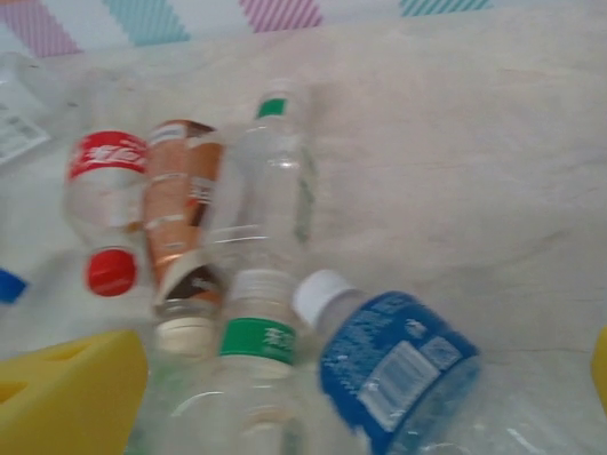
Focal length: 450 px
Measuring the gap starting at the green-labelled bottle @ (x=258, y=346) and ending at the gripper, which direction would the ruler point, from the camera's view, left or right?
Right.
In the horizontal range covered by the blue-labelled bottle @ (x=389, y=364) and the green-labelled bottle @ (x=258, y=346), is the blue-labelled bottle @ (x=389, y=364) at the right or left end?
Right.
